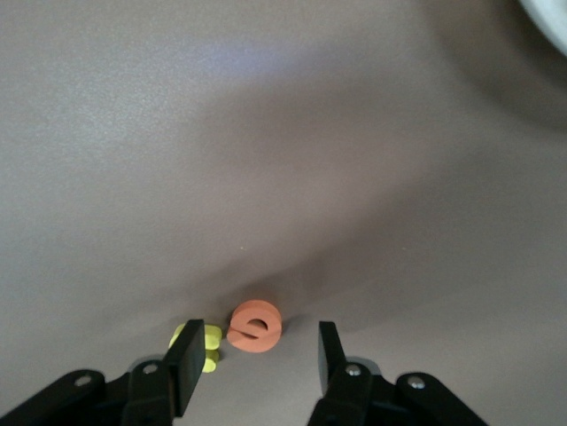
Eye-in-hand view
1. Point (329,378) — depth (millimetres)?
About 120 mm
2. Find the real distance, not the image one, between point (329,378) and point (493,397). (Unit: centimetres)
About 13.0 cm
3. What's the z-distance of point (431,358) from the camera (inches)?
About 7.1 in
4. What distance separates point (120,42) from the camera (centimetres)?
About 13.2 cm
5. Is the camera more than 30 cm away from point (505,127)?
No
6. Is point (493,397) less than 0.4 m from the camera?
Yes
